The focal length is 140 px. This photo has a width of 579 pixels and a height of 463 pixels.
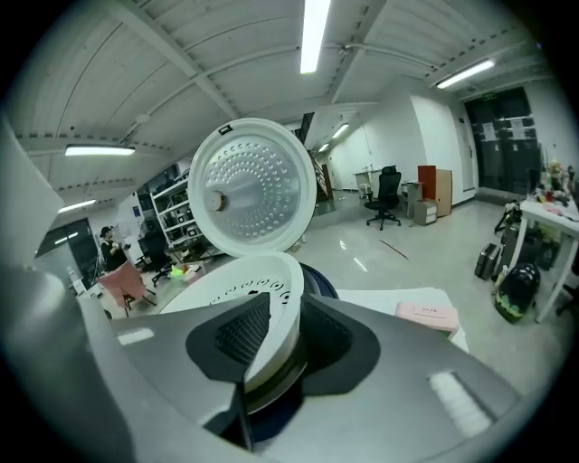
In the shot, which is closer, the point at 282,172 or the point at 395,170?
the point at 282,172

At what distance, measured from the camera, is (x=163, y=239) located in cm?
278.0

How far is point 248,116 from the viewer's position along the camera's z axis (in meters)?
2.366

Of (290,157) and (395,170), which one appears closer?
(290,157)

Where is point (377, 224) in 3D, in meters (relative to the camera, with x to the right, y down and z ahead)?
(1.754, -0.057, 2.375)

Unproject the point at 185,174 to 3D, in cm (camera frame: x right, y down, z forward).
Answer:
(-227.9, -119.6, 252.5)

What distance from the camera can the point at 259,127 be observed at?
201 millimetres

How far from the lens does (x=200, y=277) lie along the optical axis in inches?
80.74

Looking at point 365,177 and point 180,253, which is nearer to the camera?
point 180,253

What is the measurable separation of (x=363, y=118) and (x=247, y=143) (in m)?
4.530

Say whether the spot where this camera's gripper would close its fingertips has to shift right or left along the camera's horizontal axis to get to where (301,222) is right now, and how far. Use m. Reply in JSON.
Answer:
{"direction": "right", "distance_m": 0.032}

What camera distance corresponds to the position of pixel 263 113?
7.745 ft

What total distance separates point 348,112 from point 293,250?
406.9 centimetres

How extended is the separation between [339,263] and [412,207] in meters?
1.913

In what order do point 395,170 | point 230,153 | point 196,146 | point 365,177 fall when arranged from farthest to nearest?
point 365,177, point 196,146, point 395,170, point 230,153

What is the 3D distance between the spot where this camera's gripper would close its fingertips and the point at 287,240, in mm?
142

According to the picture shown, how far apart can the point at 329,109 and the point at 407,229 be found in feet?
9.718

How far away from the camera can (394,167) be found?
2090 millimetres

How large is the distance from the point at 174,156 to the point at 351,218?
459.2 cm

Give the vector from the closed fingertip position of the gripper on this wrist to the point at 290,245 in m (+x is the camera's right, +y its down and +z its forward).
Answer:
(0.013, -0.021, 0.136)

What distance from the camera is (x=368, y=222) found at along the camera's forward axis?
2.528 meters

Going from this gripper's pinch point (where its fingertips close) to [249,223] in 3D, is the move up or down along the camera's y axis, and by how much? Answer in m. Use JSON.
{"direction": "up", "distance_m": 0.061}

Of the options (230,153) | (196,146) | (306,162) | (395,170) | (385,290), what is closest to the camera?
(306,162)

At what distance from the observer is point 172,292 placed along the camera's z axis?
1849mm

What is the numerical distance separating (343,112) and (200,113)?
3571 mm

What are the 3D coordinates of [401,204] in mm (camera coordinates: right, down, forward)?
(2400, -481, 2377)

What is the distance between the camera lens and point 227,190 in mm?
253
